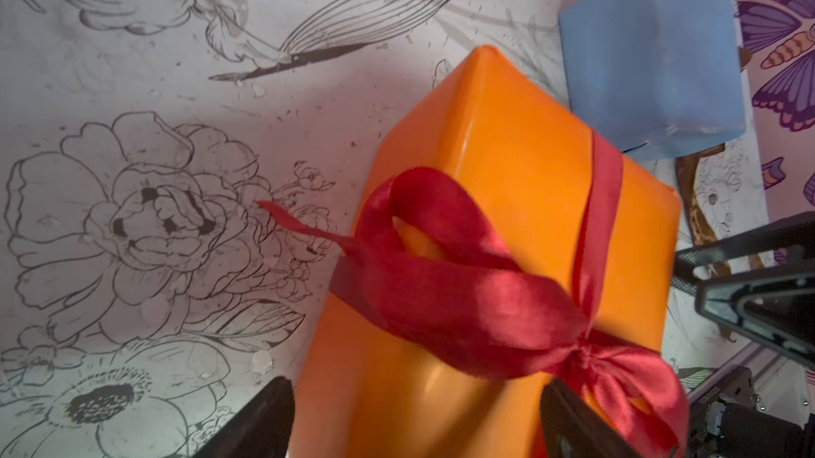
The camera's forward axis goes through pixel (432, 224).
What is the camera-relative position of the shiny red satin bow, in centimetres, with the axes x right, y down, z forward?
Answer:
(2.2, 2.6, 8.8)
